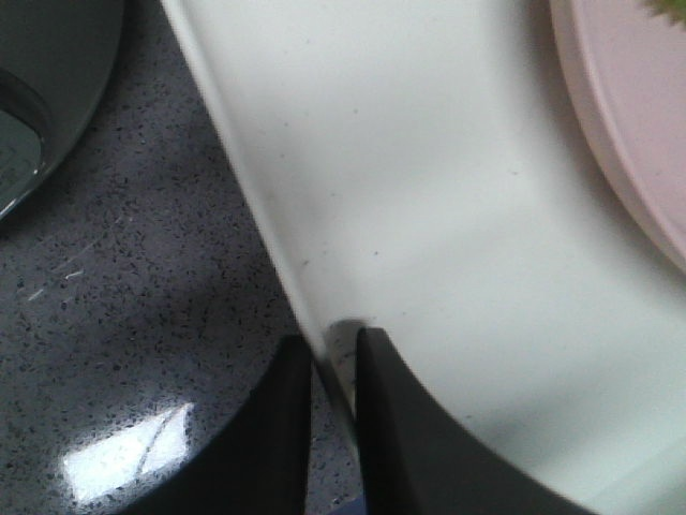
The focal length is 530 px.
Of the surface at (189, 230) and the surface at (373, 170), the more distant from the viewpoint is the surface at (189, 230).
The distance between the lens and the surface at (431, 99) is 14.6 centimetres.
The surface at (431, 99) and the surface at (286, 376) sit about 9.0 centimetres from each other.
Relative to the camera, the surface at (636, 214) sits at a depth of 15.1 centimetres.
The distance from the camera to the surface at (286, 376) is 9.3 centimetres.
The z-distance from the camera to the surface at (356, 276) is 14.0 centimetres.
The vector from the surface at (356, 276) to the surface at (189, 230) has a length of 11.9 centimetres.
Along the camera's viewing axis, the surface at (313, 481) is 22.0 centimetres out.
